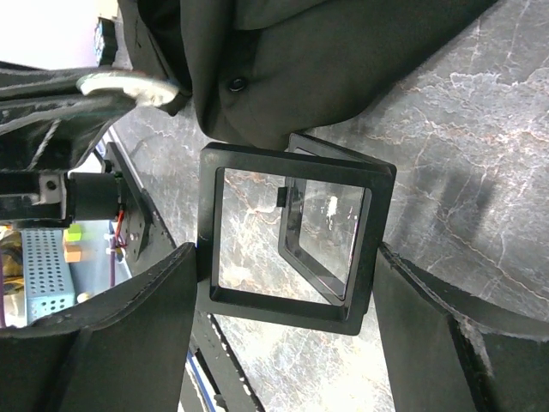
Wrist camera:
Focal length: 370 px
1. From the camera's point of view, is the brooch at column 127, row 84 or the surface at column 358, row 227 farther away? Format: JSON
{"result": "brooch at column 127, row 84"}
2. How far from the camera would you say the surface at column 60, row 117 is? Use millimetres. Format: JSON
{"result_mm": 172}
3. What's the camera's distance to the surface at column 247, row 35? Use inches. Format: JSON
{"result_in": 9.5}
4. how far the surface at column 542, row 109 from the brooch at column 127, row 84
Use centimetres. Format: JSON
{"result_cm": 16.5}
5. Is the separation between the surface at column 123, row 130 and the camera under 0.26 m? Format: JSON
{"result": false}
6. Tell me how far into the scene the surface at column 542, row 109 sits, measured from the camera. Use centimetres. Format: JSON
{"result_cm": 12.7}
